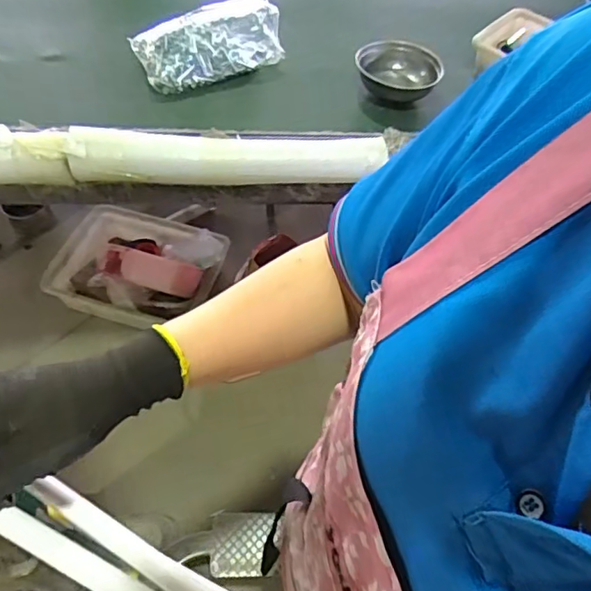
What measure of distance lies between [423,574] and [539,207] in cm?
15.6

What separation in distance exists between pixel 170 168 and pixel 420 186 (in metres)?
0.622

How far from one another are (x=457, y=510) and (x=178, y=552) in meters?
1.064

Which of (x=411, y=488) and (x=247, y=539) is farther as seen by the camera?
(x=247, y=539)

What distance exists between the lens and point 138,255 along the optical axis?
1.638 metres

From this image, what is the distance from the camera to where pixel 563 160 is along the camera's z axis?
8.50 inches

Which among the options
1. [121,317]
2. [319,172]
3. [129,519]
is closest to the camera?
[319,172]

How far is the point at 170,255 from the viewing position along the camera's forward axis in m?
1.784

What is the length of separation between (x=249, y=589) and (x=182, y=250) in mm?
1000

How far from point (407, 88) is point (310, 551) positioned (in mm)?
838

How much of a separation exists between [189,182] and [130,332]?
106.5 cm

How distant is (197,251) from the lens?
173.9cm

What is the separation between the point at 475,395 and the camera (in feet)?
0.707

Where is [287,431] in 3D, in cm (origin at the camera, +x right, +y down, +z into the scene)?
(-2.2, 37.5, 150.0)

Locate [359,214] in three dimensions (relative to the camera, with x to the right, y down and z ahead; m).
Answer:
(0.044, -0.056, 0.370)

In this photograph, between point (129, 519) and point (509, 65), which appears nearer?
point (509, 65)

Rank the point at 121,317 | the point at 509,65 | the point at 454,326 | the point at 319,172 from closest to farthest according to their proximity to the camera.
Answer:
1. the point at 454,326
2. the point at 509,65
3. the point at 319,172
4. the point at 121,317

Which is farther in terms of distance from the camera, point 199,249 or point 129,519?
point 199,249

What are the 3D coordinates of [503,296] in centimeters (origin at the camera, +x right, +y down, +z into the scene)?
(8.6, 0.0, 22.0)

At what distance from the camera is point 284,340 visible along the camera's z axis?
388 millimetres

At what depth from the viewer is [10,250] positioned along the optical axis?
188.1 cm

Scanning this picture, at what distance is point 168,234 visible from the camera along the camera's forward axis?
1883 mm

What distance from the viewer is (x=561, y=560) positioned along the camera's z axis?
185 mm
